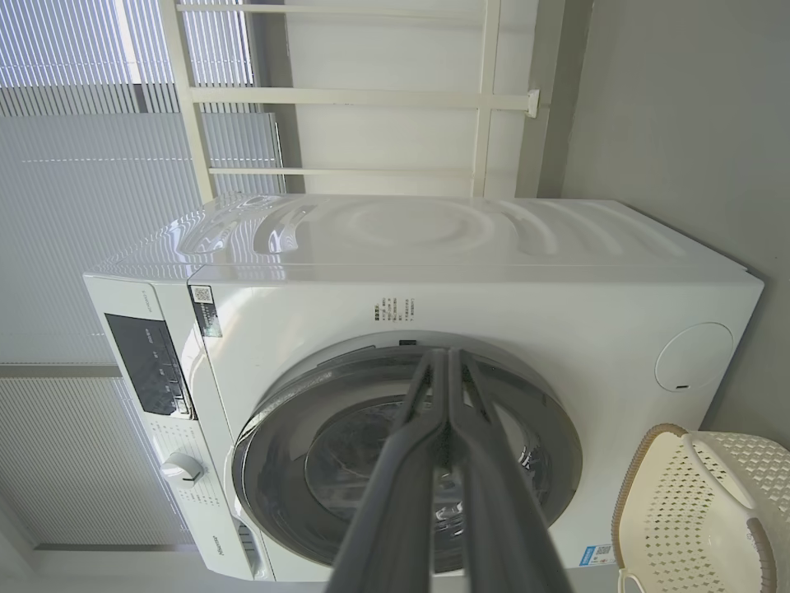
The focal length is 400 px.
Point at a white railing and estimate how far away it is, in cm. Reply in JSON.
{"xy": [485, 101], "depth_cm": 106.8}
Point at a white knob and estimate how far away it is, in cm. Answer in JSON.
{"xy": [181, 468], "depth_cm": 48.3}
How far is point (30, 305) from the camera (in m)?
1.236
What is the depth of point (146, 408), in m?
0.473
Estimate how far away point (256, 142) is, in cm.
106.3
